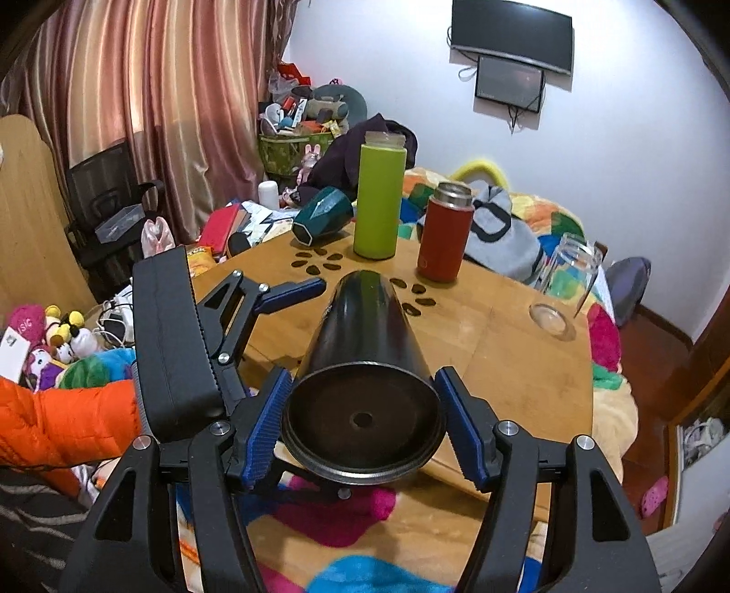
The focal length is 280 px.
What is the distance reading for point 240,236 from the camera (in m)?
0.781

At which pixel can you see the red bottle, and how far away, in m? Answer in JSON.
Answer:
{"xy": [445, 237], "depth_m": 0.330}

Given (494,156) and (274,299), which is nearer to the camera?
(274,299)

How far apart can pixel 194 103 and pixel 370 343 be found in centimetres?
195.8

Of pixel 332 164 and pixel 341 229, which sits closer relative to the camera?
pixel 341 229

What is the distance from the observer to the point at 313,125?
157.7 centimetres

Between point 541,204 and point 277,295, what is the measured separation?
3.335 feet

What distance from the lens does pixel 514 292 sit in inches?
14.36

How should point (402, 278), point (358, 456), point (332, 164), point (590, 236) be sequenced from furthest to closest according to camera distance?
point (590, 236)
point (332, 164)
point (402, 278)
point (358, 456)

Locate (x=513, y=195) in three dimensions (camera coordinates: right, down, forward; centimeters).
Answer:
(61.2, -42.9, 93.9)

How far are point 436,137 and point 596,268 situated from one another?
1.687m

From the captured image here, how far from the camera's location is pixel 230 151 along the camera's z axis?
5.115 ft

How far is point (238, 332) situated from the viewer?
0.171 meters

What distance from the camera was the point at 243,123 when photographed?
1532 mm

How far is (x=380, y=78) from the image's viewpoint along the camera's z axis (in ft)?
4.817

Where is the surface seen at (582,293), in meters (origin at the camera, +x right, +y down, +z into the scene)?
(0.272, -0.012, 0.264)

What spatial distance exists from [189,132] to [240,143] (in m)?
0.393

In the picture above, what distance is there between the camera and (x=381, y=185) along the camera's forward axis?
343 mm
